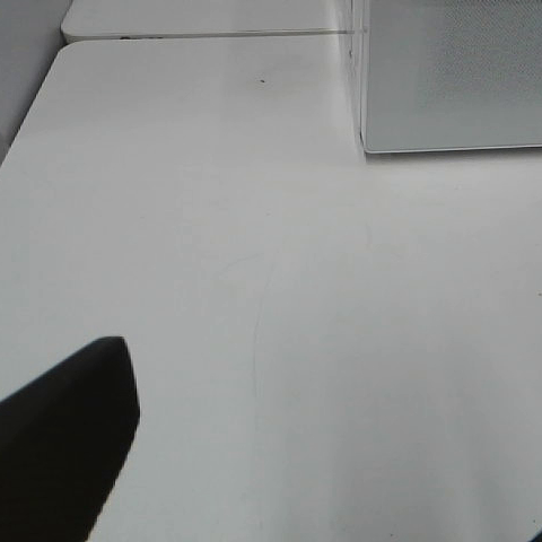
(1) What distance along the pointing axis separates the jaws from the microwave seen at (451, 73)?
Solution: 0.391m.
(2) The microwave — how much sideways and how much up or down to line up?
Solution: 0.089m to the right / 0.041m up.
